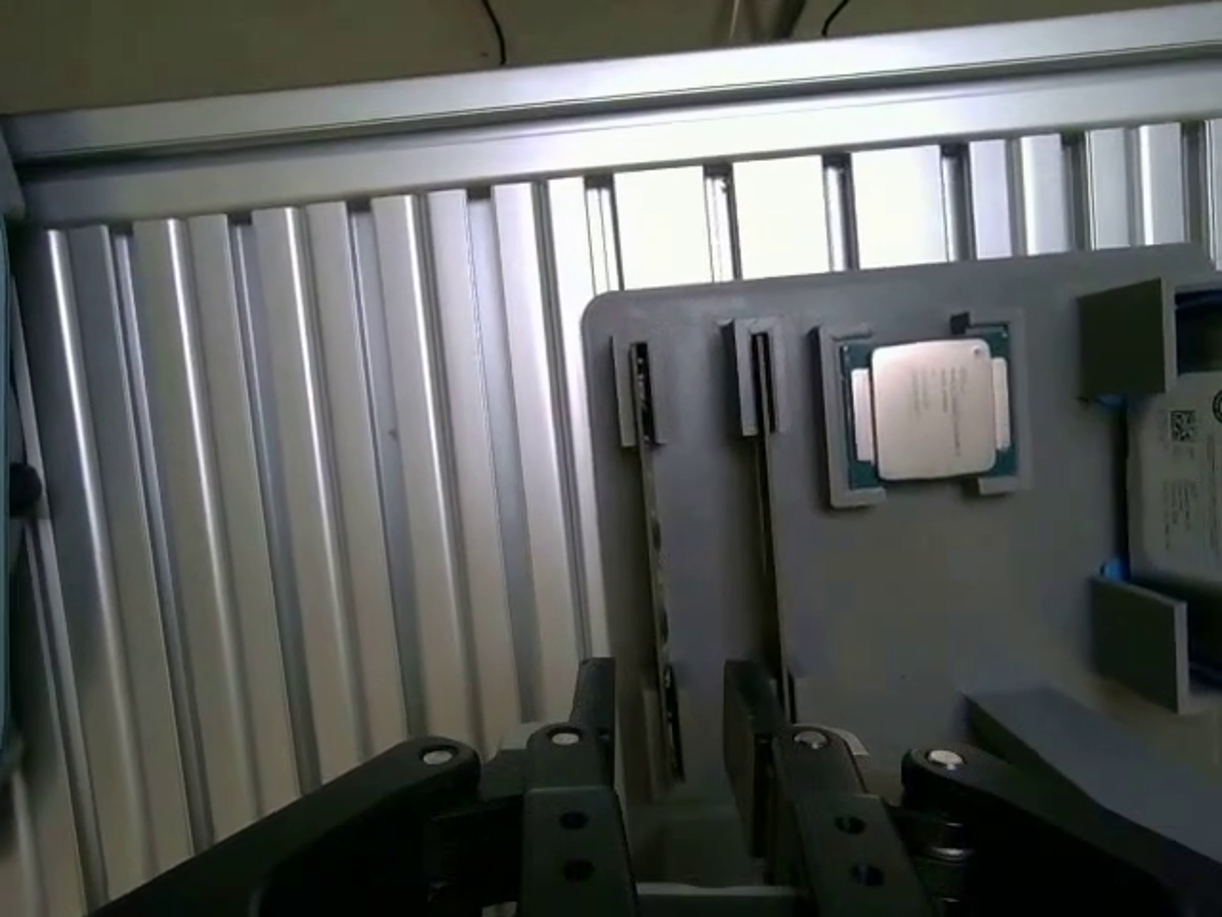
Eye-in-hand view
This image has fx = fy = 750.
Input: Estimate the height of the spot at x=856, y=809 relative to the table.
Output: 6.7 inches
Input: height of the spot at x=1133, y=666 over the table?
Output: 1.0 inches
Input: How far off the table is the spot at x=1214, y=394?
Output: 1.9 inches
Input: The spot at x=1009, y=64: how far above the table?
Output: 0.0 inches
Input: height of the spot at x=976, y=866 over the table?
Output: 6.4 inches
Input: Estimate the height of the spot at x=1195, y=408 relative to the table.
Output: 1.7 inches
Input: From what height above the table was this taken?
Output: 10.0 inches
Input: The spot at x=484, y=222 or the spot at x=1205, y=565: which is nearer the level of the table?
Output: the spot at x=484, y=222
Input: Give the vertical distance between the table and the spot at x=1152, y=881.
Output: 7.2 inches
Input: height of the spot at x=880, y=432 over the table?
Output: 0.8 inches
